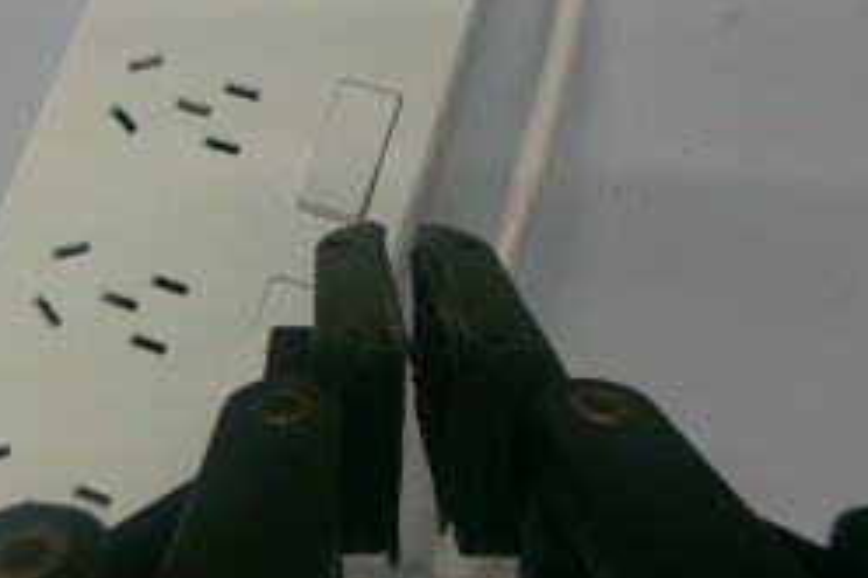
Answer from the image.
<question>A vertical line starts at the photo's centre and slides sideways. To reach a side edge without ever crossing the power strip, which way should it slide, right or left?
a) right
b) left</question>
<answer>a) right</answer>
<question>If arms enter from the left and right edges of the photo and the nearer arm always does the grasp, should the left arm take the power strip?
a) yes
b) no</question>
<answer>a) yes</answer>
